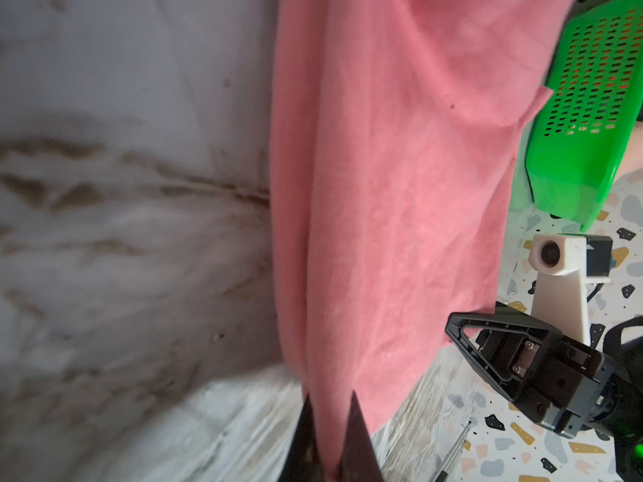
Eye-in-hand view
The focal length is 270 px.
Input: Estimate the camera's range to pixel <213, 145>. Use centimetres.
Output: Depth: 7.1 centimeters.
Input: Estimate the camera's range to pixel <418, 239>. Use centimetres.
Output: Depth: 11.6 centimeters.
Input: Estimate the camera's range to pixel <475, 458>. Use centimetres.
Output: Depth: 62.3 centimeters.
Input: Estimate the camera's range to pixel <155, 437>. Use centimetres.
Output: Depth: 7.9 centimeters.
